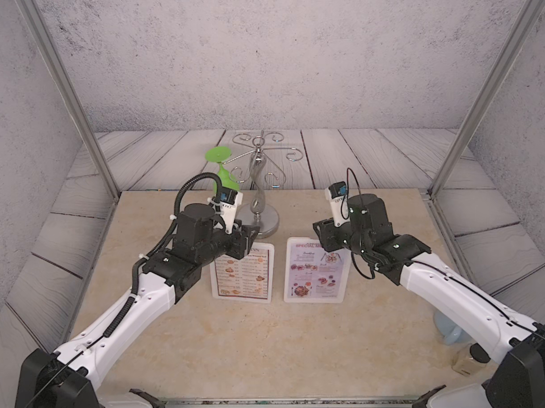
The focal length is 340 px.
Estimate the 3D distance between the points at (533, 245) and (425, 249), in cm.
48.0
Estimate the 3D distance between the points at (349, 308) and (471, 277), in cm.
43.8
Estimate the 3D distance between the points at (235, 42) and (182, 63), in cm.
16.0
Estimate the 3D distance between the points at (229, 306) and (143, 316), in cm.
47.0
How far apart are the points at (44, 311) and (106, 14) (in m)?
0.757
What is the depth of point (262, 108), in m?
1.029
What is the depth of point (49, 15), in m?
0.826
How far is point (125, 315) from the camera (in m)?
0.486
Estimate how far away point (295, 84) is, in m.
0.972
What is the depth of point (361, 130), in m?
1.089
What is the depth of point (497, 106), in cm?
95.1
